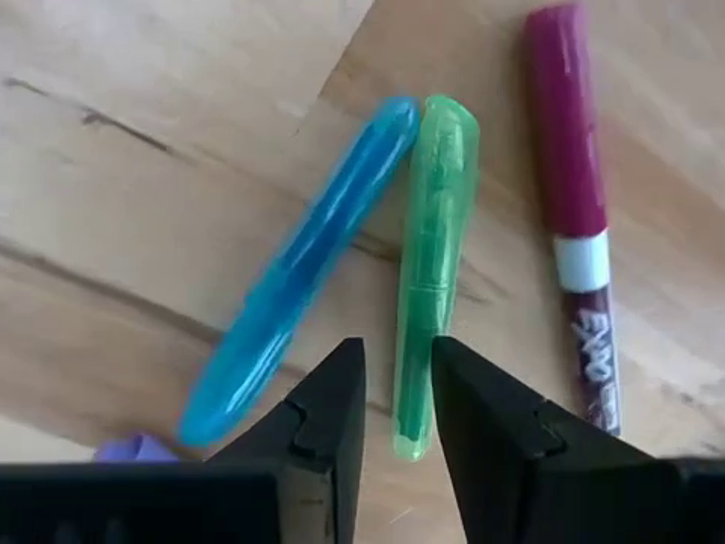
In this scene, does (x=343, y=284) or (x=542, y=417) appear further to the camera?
(x=343, y=284)

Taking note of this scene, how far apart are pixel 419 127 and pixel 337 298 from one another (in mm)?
43

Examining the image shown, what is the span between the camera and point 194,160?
100 millimetres

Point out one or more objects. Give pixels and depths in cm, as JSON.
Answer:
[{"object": "blue marker", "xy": [304, 272], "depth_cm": 10.6}]

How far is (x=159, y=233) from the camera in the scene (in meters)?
0.104

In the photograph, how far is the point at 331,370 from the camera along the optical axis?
85 millimetres

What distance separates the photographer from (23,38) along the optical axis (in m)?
0.087

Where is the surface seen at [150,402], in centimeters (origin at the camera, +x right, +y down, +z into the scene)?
(-5.3, 3.2, 11.9)

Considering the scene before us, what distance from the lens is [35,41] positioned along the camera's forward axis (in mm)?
87

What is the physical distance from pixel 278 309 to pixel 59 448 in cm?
6.9

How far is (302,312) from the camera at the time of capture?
11.0 centimetres

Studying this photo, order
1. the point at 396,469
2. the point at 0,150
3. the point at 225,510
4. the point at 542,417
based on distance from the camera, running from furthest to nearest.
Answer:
the point at 396,469 → the point at 0,150 → the point at 542,417 → the point at 225,510

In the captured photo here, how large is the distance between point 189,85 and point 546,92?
71 mm

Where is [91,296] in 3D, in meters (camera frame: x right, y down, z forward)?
(-0.060, 0.006, 0.107)

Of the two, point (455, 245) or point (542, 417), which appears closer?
point (542, 417)

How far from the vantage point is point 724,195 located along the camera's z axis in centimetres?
12.2

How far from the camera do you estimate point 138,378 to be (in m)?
0.116
